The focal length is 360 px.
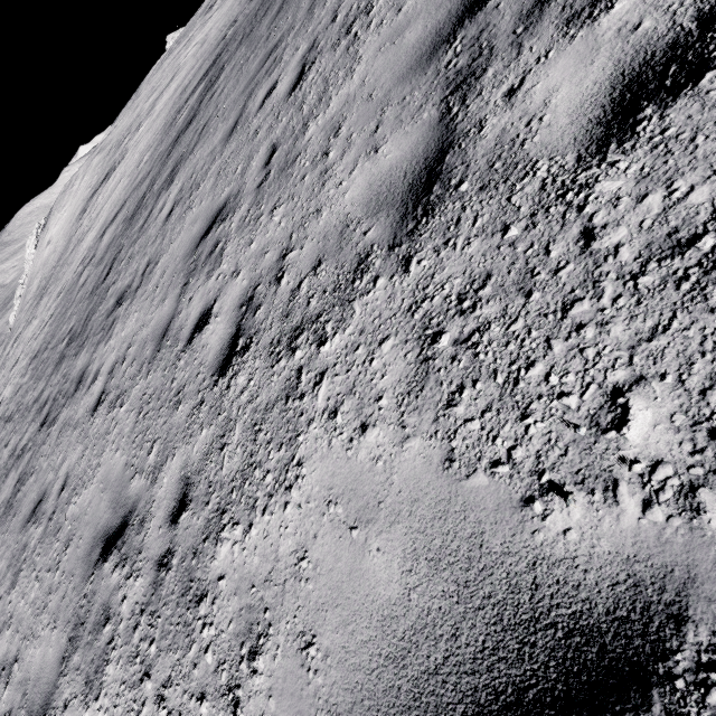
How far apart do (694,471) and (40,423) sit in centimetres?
1174

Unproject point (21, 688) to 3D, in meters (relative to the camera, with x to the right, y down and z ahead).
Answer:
(-3.71, 3.65, 3.95)

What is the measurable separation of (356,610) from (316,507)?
540 millimetres

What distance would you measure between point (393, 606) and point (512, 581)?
55 cm

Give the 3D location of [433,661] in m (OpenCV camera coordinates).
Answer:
(0.29, 1.17, 1.38)

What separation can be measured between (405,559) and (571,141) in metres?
2.12

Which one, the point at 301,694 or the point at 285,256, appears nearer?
the point at 301,694

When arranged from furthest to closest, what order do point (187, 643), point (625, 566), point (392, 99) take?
1. point (392, 99)
2. point (187, 643)
3. point (625, 566)

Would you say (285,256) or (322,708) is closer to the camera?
(322,708)

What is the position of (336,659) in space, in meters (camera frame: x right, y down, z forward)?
(-0.10, 1.38, 1.64)

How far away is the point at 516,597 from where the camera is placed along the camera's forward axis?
1276 mm

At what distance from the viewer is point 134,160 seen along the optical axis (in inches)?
682

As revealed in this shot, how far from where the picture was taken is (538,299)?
5.20 feet

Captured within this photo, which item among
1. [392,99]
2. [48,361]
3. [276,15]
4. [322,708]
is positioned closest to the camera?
[322,708]

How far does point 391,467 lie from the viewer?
1.79 meters

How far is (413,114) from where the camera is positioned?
272 centimetres

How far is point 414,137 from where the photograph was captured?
2607 millimetres

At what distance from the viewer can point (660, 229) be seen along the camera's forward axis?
136 centimetres

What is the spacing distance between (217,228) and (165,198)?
4.80 metres

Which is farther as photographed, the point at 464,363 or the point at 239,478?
the point at 239,478

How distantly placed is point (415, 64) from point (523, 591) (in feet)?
12.1

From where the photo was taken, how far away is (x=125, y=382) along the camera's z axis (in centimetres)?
537

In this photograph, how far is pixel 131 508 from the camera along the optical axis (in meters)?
3.66
